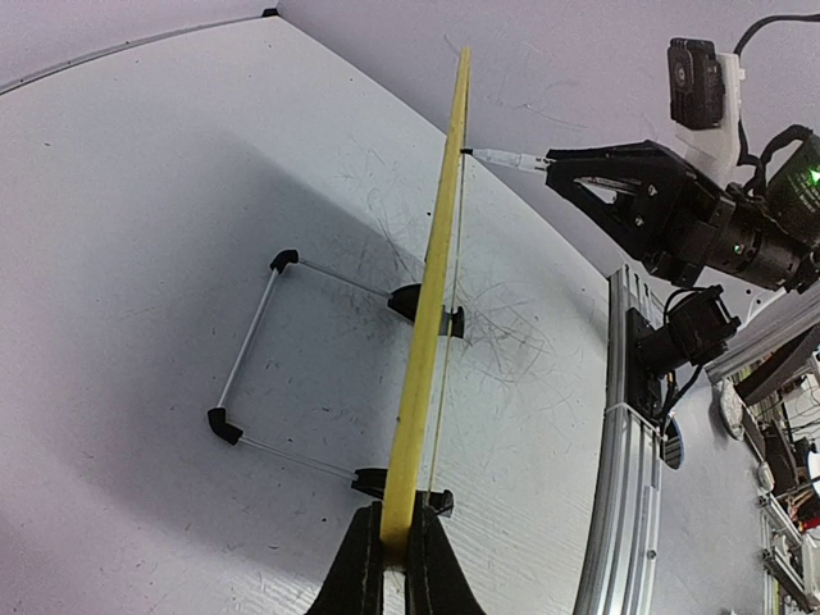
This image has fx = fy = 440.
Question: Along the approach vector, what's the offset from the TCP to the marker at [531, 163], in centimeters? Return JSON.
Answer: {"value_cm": 19.3}

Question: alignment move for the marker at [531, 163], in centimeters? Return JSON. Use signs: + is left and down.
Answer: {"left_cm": -7.8, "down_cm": -5.6}

